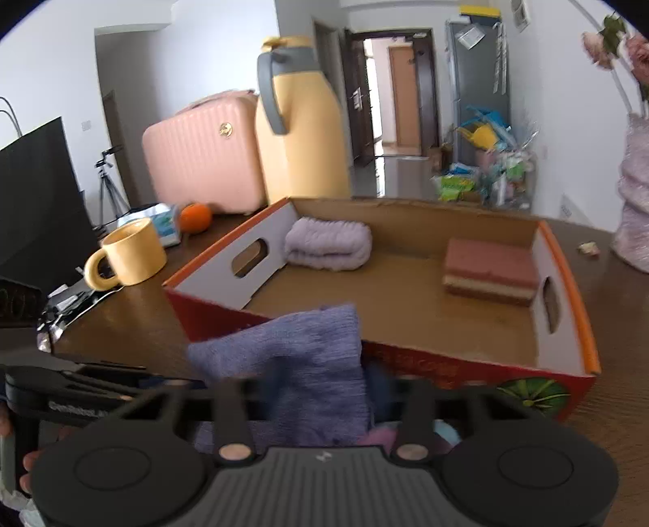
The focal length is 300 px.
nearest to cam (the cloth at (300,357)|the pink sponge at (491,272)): cloth
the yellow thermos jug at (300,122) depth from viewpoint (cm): 37.3
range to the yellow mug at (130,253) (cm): 37.9
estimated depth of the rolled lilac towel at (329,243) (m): 0.338
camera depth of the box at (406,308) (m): 0.285
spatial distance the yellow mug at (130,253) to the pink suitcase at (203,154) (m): 0.243
